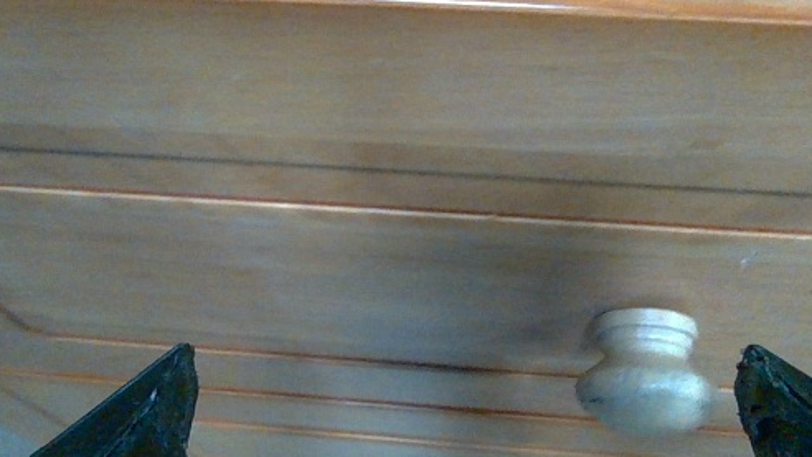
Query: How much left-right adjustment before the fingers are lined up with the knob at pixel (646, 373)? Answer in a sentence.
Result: Relative to the jaws, the side-to-side position of the knob at pixel (646, 373) is 1.3 in right.
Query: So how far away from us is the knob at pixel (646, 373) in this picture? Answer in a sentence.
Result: In camera coordinates, the knob at pixel (646, 373) has a depth of 4.3 in.
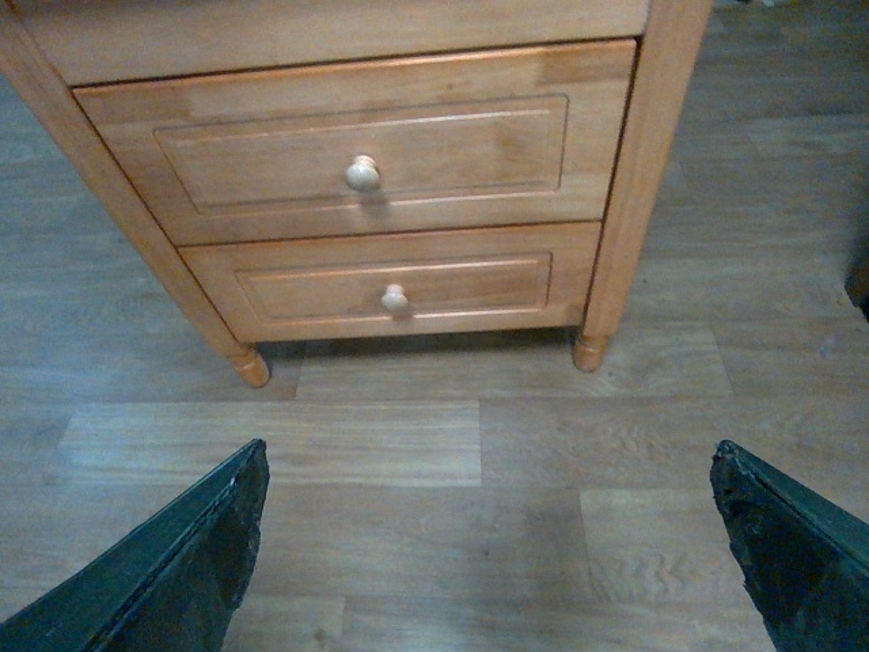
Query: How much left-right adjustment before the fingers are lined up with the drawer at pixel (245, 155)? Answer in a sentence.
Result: Relative to the jaws, the side-to-side position of the drawer at pixel (245, 155) is 5.9 in left.
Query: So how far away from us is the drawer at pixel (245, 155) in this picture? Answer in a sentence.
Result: In camera coordinates, the drawer at pixel (245, 155) has a depth of 15.6 in.
